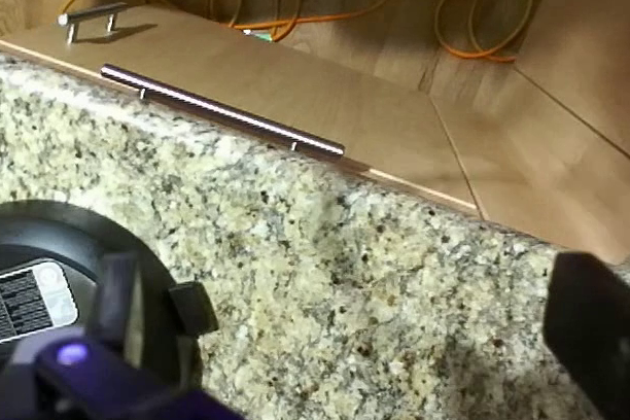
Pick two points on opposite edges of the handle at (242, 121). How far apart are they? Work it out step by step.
Physical span ≈ 20.1 cm
Edge pixels: (100, 73), (342, 156)
Span in pixels = √((342 − 100)² + (156 − 73)²) = 256 px
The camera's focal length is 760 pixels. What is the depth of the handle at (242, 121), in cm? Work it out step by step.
Depth = focal length × physical span ÷ span in pixels = 760 × 20.1 ÷ 256 = 59.7 cm
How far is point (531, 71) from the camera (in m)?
1.062
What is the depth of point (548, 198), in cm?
75.2
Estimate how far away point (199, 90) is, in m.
0.704
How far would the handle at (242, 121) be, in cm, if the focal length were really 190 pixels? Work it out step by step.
Depth = focal length × physical span ÷ span in pixels = 190 × 20.1 ÷ 256 = 14.9 cm
